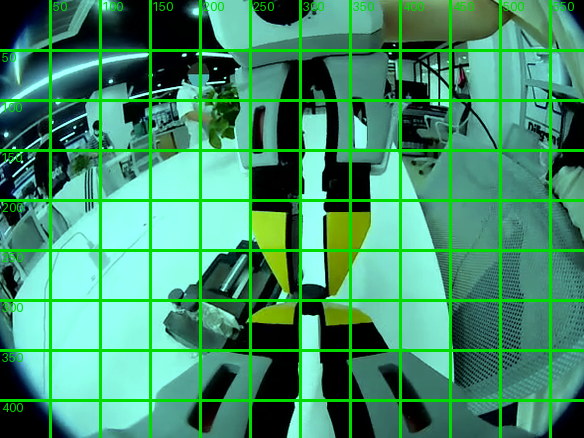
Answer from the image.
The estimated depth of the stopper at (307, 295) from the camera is 11 cm.
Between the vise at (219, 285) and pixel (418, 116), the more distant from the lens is pixel (418, 116).
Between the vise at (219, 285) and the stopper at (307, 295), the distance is 16 cm.
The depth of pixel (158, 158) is 282 cm.
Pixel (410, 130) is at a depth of 234 cm.
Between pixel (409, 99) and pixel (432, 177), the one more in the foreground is pixel (432, 177).
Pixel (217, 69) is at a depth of 455 cm.
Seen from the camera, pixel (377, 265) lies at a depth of 26 cm.
